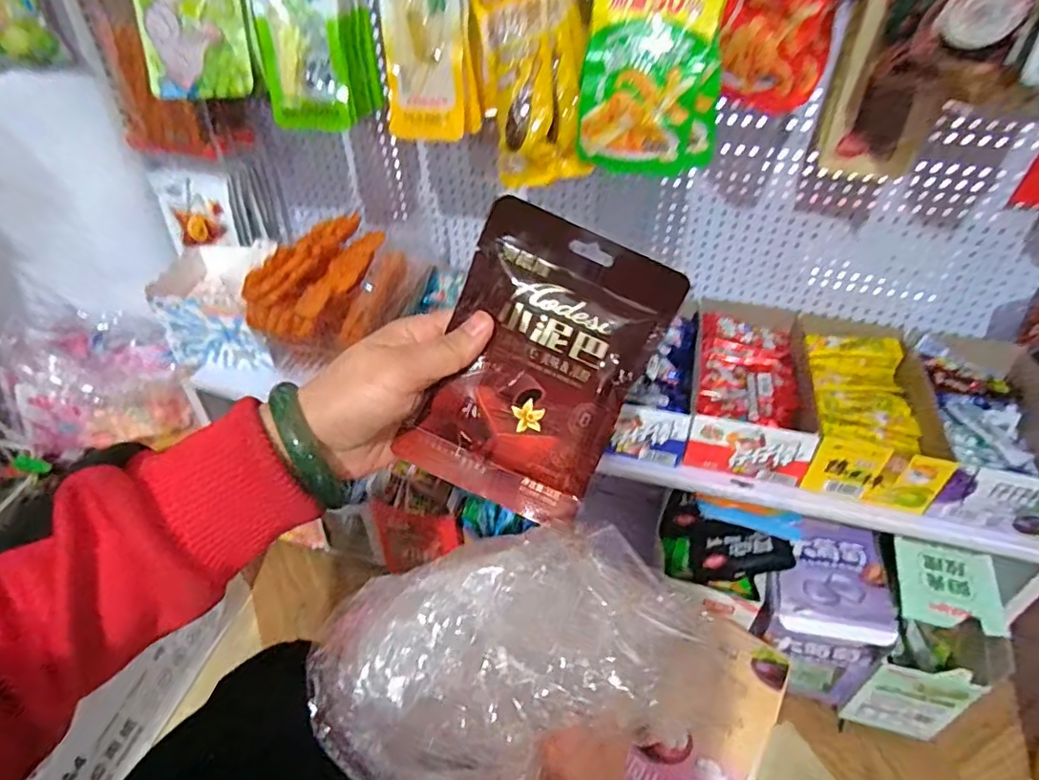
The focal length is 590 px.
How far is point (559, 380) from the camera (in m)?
0.321
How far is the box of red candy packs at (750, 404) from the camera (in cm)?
70.5
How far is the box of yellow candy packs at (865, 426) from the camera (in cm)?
67.5
